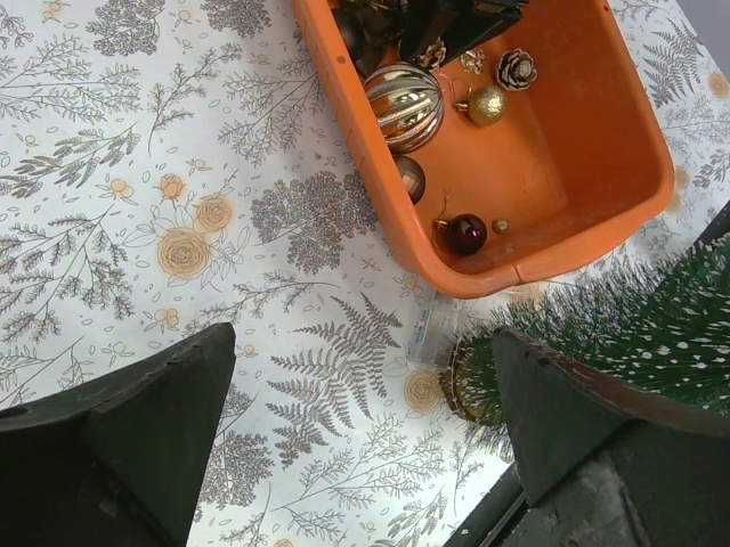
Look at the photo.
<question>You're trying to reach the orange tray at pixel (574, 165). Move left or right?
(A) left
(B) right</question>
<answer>B</answer>
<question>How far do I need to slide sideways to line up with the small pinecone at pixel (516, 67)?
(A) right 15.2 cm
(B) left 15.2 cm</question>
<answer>A</answer>
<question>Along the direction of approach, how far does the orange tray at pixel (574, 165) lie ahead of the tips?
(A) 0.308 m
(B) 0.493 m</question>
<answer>A</answer>
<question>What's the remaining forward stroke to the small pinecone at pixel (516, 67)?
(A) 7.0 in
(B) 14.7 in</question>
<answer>B</answer>
